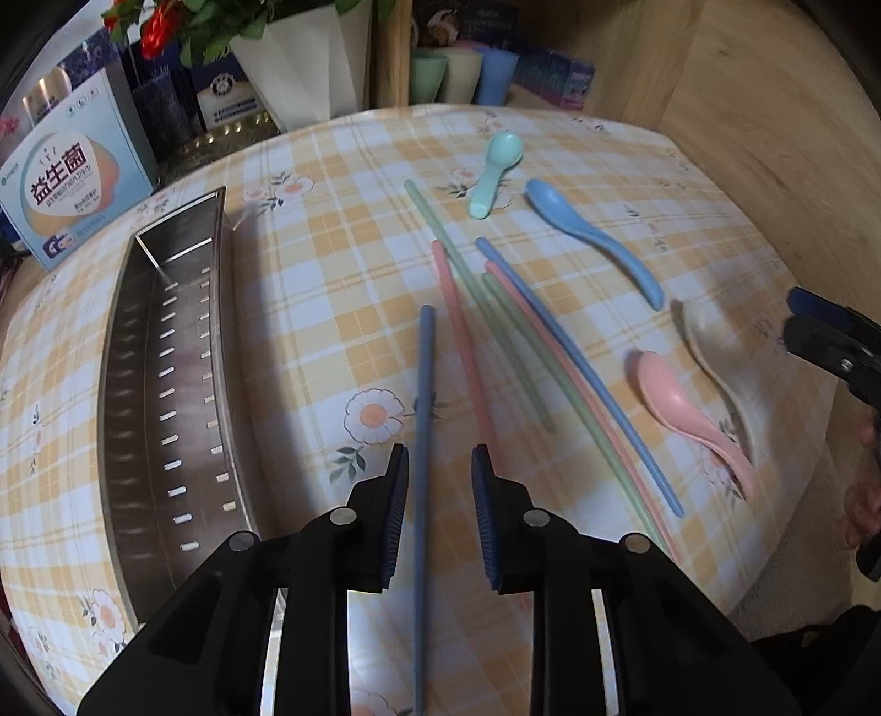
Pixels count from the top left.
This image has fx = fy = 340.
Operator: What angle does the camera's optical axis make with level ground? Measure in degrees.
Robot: Approx. 61°
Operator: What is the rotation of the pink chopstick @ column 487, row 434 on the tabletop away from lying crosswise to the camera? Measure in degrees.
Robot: Approx. 77°
